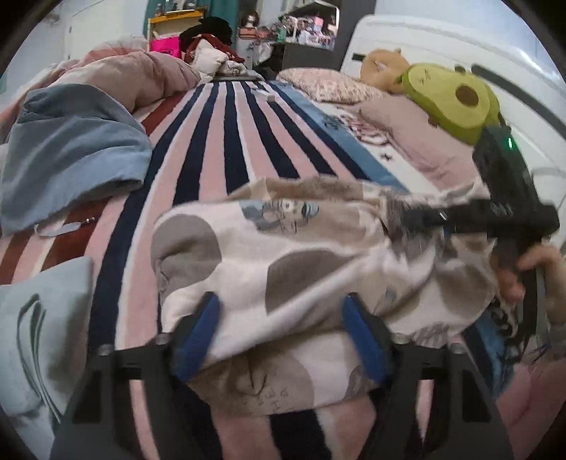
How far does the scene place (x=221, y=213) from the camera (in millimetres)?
156

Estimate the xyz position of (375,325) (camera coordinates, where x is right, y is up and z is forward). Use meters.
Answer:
(0.042, -0.039, 0.085)

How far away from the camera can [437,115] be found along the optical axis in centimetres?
45.3

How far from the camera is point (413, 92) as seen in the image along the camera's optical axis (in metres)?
0.496

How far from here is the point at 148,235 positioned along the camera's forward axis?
0.642ft

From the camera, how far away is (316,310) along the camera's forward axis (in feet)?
0.416

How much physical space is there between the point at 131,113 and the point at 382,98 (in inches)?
32.94

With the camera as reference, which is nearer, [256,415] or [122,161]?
[256,415]

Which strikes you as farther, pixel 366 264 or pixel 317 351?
pixel 366 264

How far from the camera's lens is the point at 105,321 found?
126 mm

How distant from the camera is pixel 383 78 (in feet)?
2.264

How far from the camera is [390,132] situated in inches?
18.91

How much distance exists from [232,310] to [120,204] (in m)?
0.223

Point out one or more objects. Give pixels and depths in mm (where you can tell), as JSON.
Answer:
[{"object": "bed cover", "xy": [226, 148], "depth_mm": 349}, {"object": "pink duvet", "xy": [134, 77]}, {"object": "pants", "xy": [283, 255], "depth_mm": 142}, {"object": "avocado plush", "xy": [456, 99]}, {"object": "blue garment", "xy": [70, 155]}]

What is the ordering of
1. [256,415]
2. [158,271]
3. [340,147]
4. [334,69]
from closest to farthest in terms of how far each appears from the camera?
[256,415] < [158,271] < [340,147] < [334,69]

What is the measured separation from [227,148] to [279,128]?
6.37 inches

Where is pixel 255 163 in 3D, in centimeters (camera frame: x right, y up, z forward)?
(-3.9, 11.4, 32.0)

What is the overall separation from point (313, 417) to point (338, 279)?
0.322 feet
